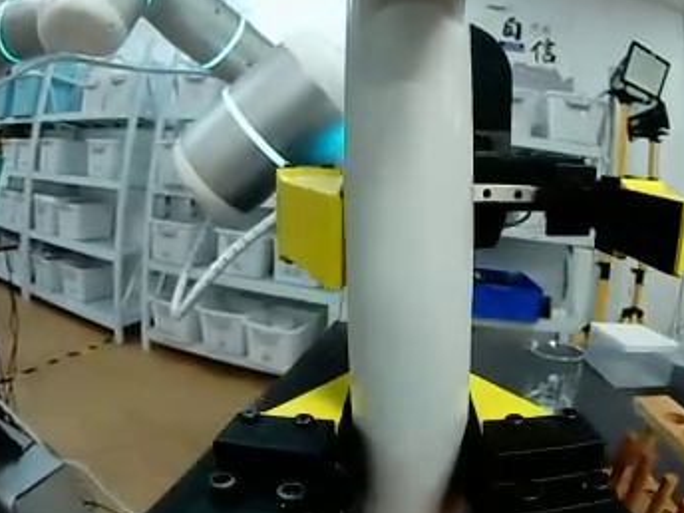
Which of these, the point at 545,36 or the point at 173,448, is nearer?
the point at 173,448

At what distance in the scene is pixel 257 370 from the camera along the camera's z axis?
2.28 meters

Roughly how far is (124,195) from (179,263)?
55.2cm

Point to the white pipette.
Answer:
(408, 160)

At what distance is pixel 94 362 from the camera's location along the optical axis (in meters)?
2.00

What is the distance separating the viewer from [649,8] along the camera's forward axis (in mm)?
1862

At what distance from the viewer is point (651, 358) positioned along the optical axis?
0.45m

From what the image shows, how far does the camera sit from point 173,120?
217.7cm

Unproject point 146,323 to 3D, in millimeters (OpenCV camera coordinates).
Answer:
(-1177, 404, 2295)

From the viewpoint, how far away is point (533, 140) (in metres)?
1.72

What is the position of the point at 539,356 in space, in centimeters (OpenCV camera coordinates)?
(19.6, 10.5, 38.2)

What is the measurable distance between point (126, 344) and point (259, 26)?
223.3cm

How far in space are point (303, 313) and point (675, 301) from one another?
7.508 feet

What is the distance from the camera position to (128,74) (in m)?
2.20

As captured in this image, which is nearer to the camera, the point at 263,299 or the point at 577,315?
the point at 577,315

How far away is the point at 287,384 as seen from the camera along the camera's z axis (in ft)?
1.53

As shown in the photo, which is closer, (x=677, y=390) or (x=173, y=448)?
(x=677, y=390)

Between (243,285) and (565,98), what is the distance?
1.83 metres
